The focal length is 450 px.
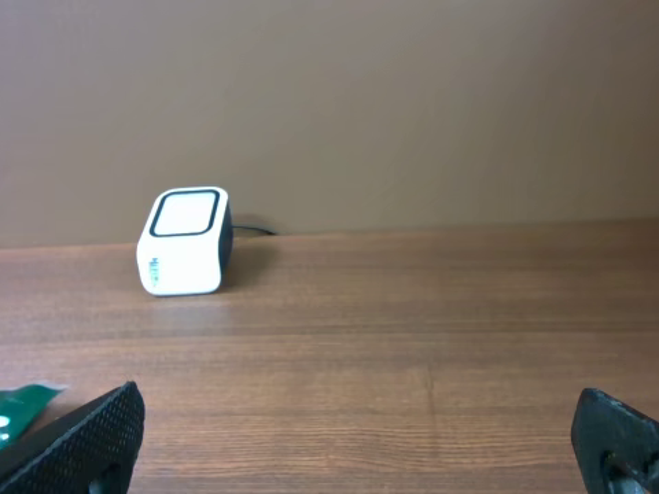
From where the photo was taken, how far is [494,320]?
429mm

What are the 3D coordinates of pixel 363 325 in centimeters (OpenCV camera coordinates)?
(3.4, 7.8, 43.8)

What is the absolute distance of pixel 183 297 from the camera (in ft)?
1.679

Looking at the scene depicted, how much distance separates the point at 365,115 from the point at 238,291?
0.900ft

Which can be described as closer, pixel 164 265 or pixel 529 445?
pixel 529 445

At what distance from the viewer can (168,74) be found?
562mm

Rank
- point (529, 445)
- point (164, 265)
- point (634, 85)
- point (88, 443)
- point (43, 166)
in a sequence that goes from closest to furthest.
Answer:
point (88, 443) < point (529, 445) < point (164, 265) < point (634, 85) < point (43, 166)

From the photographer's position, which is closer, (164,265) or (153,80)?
(164,265)

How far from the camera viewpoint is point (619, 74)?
1.775ft

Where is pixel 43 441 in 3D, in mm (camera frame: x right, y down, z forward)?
(-44, 30, 71)

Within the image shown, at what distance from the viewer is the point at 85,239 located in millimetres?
665

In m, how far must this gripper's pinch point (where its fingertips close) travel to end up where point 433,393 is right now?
0.279

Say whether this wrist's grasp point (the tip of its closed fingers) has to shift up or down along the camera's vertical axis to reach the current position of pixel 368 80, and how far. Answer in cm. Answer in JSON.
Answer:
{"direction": "up", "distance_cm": 24.4}

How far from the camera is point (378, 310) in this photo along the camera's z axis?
46.1cm

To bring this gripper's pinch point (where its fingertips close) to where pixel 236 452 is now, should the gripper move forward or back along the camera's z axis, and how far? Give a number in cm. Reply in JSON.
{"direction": "forward", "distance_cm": 21.9}

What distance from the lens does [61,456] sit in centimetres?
7.3

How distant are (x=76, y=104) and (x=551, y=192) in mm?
644

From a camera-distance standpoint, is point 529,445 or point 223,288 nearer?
point 529,445

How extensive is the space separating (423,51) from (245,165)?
10.74 inches

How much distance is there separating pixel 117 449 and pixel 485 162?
0.590 m

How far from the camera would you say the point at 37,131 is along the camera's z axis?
0.597m

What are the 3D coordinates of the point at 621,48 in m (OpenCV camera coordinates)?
(0.365, -0.248, 0.528)

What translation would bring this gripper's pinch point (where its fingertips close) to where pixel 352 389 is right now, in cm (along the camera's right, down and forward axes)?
(1.3, 8.0, 26.5)

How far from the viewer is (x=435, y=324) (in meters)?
0.431

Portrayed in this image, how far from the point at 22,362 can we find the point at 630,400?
522 millimetres

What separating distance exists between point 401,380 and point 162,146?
44.0 cm

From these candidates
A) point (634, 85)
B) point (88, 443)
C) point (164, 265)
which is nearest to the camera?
point (88, 443)
